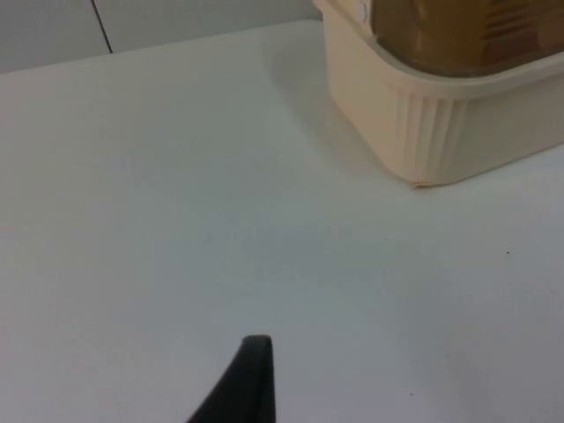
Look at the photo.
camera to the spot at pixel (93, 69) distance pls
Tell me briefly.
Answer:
Depth: 708 millimeters.
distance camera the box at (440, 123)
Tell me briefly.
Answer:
Approximately 452 millimeters.
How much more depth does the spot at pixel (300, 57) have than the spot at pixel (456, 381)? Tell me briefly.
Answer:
Around 300 millimeters, I think.
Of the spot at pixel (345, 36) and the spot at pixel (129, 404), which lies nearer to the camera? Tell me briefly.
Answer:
It's the spot at pixel (129, 404).
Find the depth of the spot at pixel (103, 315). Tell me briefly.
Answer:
The camera is 449 millimeters from the spot at pixel (103, 315).
